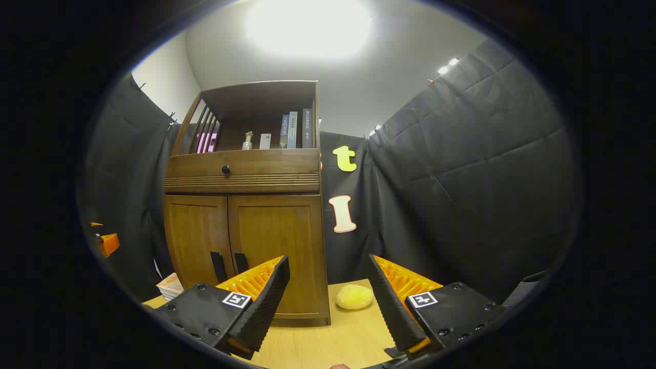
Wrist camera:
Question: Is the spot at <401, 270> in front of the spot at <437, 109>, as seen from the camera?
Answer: yes

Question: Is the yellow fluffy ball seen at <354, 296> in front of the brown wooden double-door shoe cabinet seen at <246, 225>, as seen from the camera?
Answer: no

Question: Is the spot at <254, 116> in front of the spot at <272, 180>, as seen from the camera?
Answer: no

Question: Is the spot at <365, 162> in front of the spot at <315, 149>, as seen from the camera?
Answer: no

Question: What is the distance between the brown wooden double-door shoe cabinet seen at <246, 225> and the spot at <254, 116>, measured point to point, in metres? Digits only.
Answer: 0.721

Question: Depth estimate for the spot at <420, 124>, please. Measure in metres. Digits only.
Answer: 0.822

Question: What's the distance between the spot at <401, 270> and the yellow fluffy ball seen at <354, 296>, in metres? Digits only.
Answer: 0.688

